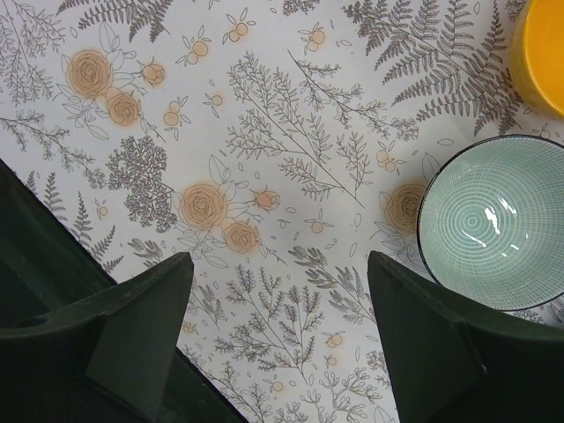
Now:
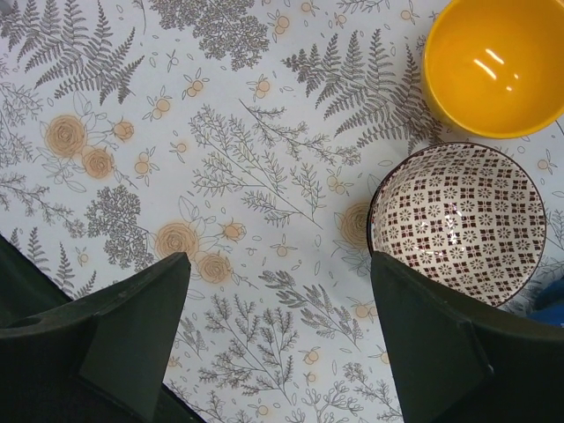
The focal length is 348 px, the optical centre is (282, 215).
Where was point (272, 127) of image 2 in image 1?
[322, 87]
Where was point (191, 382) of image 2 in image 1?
[207, 350]
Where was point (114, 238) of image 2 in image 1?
[136, 193]
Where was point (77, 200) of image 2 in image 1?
[99, 148]
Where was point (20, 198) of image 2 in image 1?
[38, 139]
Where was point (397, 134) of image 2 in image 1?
[464, 110]
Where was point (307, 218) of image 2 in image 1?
[350, 194]
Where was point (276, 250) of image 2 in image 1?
[310, 225]
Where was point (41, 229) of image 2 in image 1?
[60, 175]
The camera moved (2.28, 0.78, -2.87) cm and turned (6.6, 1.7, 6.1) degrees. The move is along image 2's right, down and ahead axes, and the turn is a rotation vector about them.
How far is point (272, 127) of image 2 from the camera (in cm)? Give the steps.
Same point in image 1: (322, 87)
Lens distortion: small
Without the rotation = (322, 87) rotated by (-6.6, -1.7, -6.1) degrees = (299, 128)
Disparity in x = 299 - 272 = 27 px
Pixels from centre = 299 - 282 = 17 px
Depth = (focal length × move right - pixels from centre × move ahead) / disparity = (348 × 2.28 - 17 × (-2.87)) / 27 = (793.44 - (-48.79)) / 27 = 842.23 / 27 = 31.2 cm
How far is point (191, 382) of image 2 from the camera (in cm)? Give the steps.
Same point in image 1: (207, 350)
Lens distortion: small
Without the rotation = (207, 350) rotated by (-6.6, -1.7, -6.1) degrees = (210, 408)
Disparity in y = 408 - 382 = 26 px
Pixels from centre = 408 - 215 = 193 px
Depth = (focal length × move down - pixels from centre × move ahead) / disparity = (348 × 0.78 - 193 × (-2.87)) / 26 = (271.44 - (-553.91)) / 26 = 825.35 / 26 = 31.7 cm
